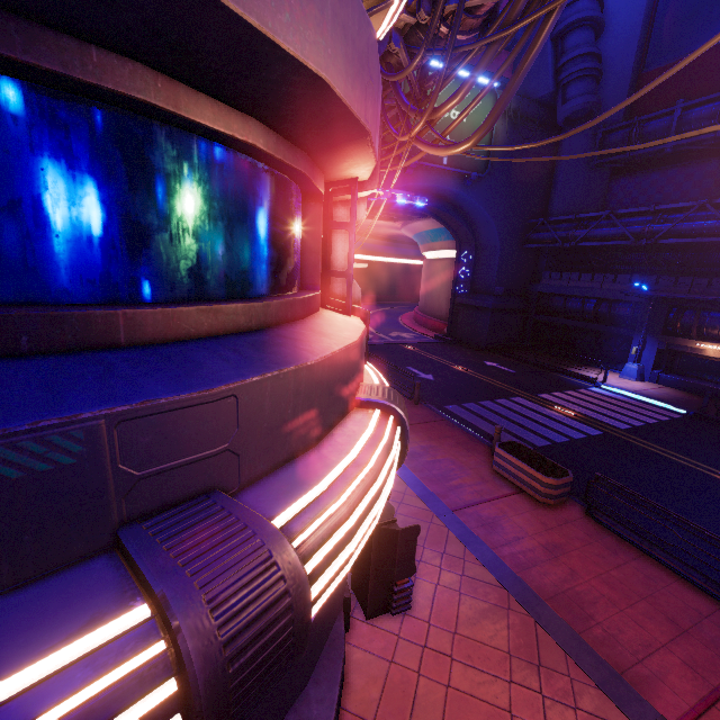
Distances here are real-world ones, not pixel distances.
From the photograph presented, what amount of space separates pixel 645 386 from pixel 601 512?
16479mm

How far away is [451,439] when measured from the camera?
13.5m

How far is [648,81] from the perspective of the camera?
85.1 feet

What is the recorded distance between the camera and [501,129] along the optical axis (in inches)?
1041

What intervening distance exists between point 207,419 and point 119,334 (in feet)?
2.24

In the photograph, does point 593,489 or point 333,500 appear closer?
point 333,500

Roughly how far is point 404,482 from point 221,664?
9.75 m

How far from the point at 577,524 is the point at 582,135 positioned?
3082cm

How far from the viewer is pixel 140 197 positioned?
204 centimetres

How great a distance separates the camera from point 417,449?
12.6m

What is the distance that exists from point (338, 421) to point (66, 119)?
8.11 ft

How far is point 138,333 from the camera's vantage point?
1991 millimetres

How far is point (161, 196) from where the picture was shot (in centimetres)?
212

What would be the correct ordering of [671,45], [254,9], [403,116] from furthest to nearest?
[671,45] → [403,116] → [254,9]

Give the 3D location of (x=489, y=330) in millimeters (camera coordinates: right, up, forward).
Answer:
(10924, 2506, 30266)

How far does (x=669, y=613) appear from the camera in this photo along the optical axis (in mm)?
6844

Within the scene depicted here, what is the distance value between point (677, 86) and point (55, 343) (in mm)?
37270

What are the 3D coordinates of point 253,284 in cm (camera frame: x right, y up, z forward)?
(-85, 61, 288)

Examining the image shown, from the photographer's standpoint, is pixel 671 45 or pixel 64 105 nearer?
pixel 64 105

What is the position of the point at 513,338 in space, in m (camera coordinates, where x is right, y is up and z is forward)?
(13.49, 1.93, 31.62)

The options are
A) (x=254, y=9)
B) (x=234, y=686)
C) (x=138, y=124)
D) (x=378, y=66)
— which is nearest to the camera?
(x=234, y=686)

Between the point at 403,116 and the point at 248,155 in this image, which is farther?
the point at 403,116

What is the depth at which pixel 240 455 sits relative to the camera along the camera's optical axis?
204cm
